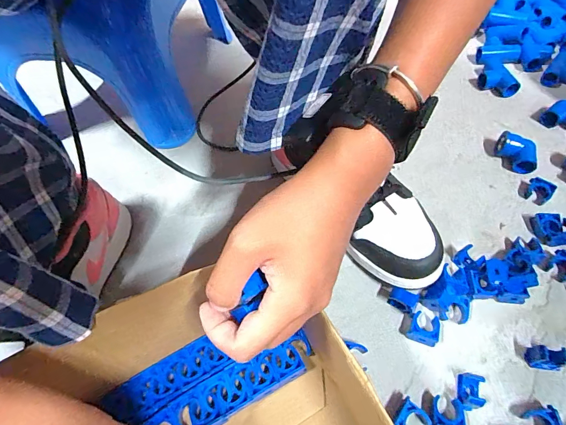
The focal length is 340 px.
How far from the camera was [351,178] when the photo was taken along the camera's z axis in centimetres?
19.4

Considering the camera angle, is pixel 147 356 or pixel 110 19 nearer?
pixel 147 356

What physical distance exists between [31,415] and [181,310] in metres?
0.113

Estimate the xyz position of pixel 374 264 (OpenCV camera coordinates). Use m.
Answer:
(0.093, 0.053, 0.345)

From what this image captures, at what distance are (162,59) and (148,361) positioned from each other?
13.52 inches

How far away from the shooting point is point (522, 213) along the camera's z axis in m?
0.393

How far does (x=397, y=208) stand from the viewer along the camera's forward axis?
34.9cm

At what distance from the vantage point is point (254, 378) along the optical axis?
30.7cm

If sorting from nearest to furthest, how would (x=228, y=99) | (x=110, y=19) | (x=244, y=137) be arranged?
(x=244, y=137) → (x=110, y=19) → (x=228, y=99)

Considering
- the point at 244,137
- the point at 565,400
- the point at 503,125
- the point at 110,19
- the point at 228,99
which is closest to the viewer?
the point at 244,137

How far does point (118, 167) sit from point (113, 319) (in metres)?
0.277

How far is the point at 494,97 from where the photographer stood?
0.507m

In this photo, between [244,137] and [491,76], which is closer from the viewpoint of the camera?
[244,137]

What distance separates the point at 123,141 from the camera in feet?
1.611

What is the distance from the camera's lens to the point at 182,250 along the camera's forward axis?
40.2 cm

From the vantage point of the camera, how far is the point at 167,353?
0.320 metres

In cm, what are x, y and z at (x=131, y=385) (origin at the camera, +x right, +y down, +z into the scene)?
(-13.2, 15.1, 31.3)

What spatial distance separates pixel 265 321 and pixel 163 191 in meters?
0.316

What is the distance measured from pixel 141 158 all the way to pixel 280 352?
0.325 m

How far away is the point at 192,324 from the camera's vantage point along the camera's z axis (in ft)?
0.997

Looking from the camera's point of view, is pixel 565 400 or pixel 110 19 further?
pixel 110 19

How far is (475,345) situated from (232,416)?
23.4cm

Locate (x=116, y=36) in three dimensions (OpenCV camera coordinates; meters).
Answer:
(-0.185, -0.197, 0.401)
